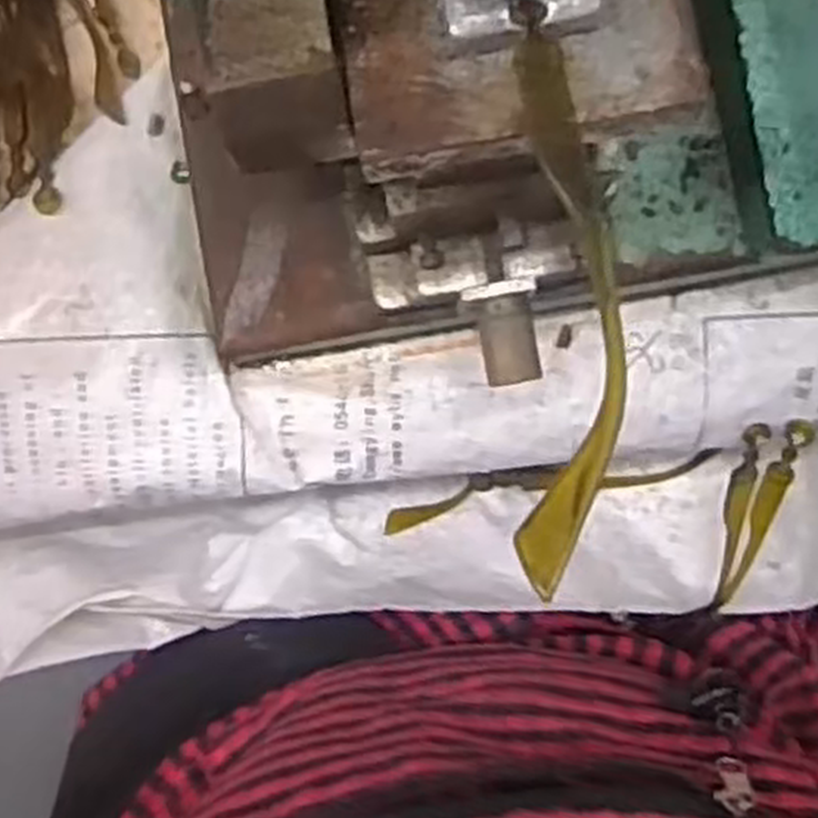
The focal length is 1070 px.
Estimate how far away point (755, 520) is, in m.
0.47
